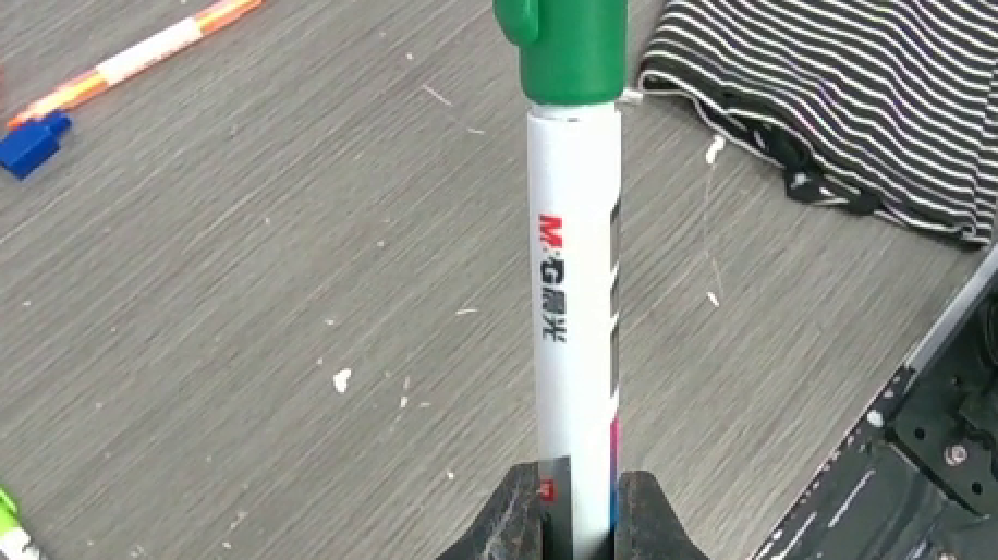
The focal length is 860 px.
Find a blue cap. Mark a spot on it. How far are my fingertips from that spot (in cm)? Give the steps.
Where the fingertips would meet: pixel (567, 480), depth ≈ 14.9 cm
Blue cap: pixel (35, 140), depth ≈ 35.8 cm
Forward = object depth − fingertip depth = 35.8 − 14.9 = 20.9 cm
Right of the fingertips ≈ -22.9 cm
Down from the fingertips ≈ -12.0 cm
Total distance = √(forward² + right² + down²) = √(20.9² + (-22.9)² + (-12.0)²) = 33.2 cm
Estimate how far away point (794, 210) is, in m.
0.458
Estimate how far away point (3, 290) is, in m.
0.349
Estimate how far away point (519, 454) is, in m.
0.385
